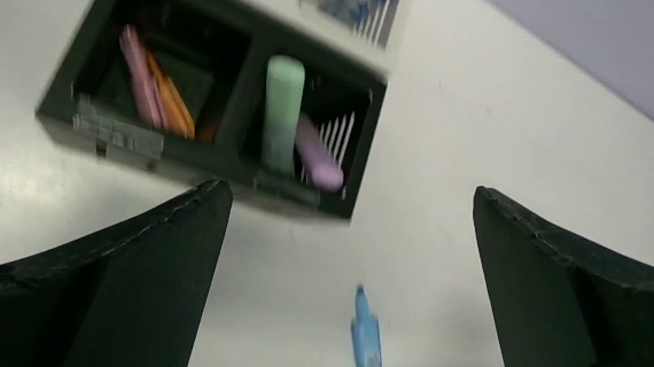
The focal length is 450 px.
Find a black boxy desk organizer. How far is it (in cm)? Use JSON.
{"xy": [210, 40], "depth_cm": 31.0}
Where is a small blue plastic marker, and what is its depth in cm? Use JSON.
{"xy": [365, 327], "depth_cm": 42.8}
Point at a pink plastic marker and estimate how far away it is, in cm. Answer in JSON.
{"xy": [325, 173], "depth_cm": 29.8}
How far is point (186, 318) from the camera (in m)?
0.118
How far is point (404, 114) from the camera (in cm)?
49.9
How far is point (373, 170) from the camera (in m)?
0.469
